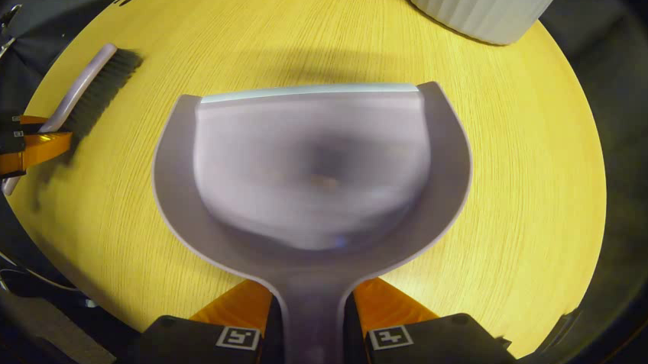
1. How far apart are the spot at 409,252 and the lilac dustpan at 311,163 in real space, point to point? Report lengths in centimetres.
9.4
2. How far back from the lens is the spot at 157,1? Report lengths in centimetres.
23.3
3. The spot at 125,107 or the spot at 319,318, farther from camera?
spot at 125,107
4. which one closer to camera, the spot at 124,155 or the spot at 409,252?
spot at 409,252
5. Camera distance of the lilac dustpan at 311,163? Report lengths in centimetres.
17.1
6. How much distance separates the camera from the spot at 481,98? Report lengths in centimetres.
18.7
